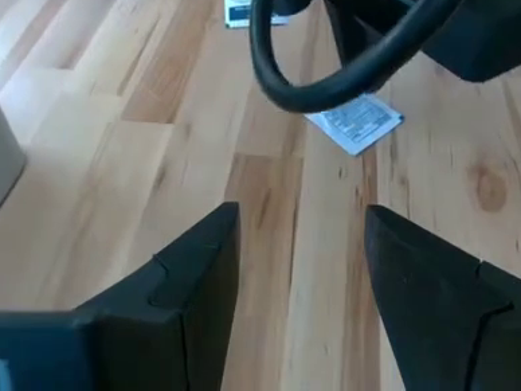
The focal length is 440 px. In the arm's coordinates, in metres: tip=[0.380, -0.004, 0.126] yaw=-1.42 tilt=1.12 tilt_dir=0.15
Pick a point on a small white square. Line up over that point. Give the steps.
Small white square: pixel (356, 121)
Spot straight below the gripper: (295, 378)
Offset right in the picture ~ 0.045 m
Offset up in the picture ~ 0.153 m
Picture right, in the arm's axes = (cos(yaw), sin(yaw)) = (cos(-1.42), sin(-1.42)) = (0.150, -0.989)
Picture up, in the arm's axes = (-sin(yaw), cos(yaw)) = (0.989, 0.150)
Move = offset right * picture right + offset up * picture up = 0.045 * (0.150, -0.989) + 0.153 * (0.989, 0.150) = (0.158, -0.022) m
New position = tip + move = (0.380, -0.004) + (0.158, -0.022) = (0.538, -0.026) m
Distance to move = sqrt(0.158**2 + (-0.022)**2) = 0.160 m
Lined up before the move (within 0.02 m)? 0.160 >= 0.02, so no
